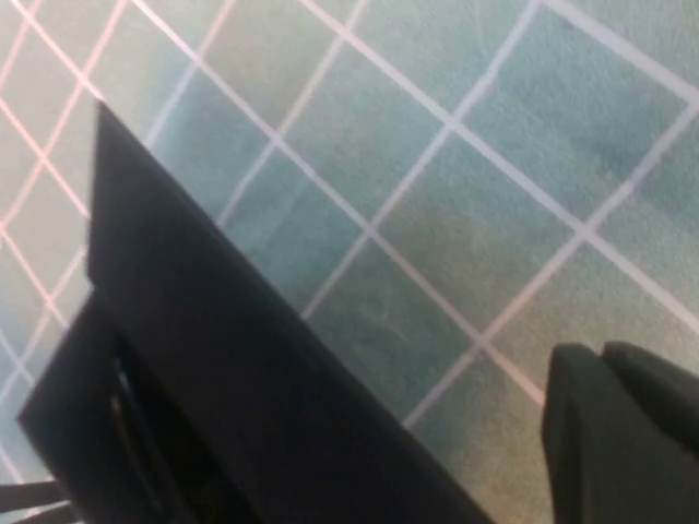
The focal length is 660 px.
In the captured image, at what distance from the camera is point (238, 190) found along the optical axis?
232 mm

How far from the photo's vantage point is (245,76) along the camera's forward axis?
23.1 cm

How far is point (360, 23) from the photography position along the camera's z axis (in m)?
0.210

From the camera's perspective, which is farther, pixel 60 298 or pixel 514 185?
pixel 60 298

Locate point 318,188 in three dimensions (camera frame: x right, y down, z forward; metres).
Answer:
(-0.009, -0.029, 0.215)

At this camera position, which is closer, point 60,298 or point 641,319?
point 641,319

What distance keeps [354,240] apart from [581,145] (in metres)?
0.072

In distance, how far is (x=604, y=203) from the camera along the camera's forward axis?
0.576 ft

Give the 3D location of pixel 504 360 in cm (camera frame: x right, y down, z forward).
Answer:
(4.4, 2.4, 18.6)

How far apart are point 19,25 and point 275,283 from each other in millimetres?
174

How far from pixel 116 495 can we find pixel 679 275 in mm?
183

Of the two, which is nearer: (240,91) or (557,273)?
(557,273)

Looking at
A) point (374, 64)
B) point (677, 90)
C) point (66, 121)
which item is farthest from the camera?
point (66, 121)

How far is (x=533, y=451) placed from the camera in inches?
7.36

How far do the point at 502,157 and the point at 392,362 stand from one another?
69 millimetres

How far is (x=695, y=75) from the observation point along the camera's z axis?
164 mm

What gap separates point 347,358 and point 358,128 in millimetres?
73

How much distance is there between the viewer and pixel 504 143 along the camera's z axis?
0.186 metres

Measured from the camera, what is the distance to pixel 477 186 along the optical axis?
189mm

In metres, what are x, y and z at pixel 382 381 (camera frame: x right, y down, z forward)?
(0.011, 0.033, 0.206)

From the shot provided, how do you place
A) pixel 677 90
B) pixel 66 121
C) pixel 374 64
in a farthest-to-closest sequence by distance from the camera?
1. pixel 66 121
2. pixel 374 64
3. pixel 677 90

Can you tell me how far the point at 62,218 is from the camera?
27.8cm

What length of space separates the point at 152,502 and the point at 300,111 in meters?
0.136
